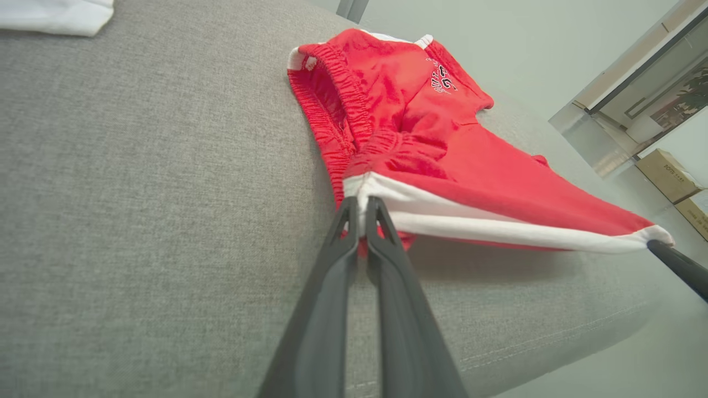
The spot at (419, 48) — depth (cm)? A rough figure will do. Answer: That's 35 centimetres.
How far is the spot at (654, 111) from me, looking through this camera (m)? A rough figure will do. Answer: 3.67 metres or so.
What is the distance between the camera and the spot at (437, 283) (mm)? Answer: Approximately 182 millimetres.
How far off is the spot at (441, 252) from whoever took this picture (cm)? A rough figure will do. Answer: 20 centimetres or so.
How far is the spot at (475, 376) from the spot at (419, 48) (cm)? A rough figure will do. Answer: Close to 35 centimetres.
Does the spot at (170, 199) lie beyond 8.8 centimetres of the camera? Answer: Yes.
